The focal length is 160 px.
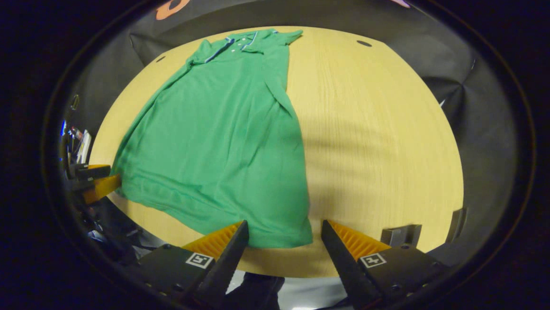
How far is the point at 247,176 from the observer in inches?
6.35

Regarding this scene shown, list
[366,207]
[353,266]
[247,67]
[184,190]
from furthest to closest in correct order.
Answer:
[247,67], [184,190], [366,207], [353,266]

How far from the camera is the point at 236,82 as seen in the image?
0.726 ft

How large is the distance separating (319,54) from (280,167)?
29.6 centimetres

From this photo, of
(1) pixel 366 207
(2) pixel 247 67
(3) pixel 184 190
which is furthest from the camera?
(2) pixel 247 67

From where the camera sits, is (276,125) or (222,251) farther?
(276,125)

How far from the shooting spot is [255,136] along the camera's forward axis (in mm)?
179

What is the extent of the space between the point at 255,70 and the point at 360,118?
0.20 metres

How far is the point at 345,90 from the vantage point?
0.20 meters

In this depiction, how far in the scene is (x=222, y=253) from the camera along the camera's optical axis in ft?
0.26

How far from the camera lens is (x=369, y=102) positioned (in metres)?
0.19

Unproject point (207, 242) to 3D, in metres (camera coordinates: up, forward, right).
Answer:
(-0.077, 0.093, -0.055)

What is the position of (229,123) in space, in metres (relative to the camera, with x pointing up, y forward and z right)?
(0.047, 0.190, -0.059)

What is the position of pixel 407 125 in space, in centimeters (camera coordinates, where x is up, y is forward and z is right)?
(5.5, 16.8, 20.9)

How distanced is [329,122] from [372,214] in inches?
5.39

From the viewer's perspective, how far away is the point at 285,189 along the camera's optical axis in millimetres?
152

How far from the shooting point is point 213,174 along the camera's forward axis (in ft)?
0.54

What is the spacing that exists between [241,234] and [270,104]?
0.587 ft

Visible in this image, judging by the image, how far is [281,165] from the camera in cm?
16.2

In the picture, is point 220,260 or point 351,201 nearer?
point 220,260

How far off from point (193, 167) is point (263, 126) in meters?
0.10

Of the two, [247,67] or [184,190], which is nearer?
[184,190]

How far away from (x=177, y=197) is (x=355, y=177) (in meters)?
0.21
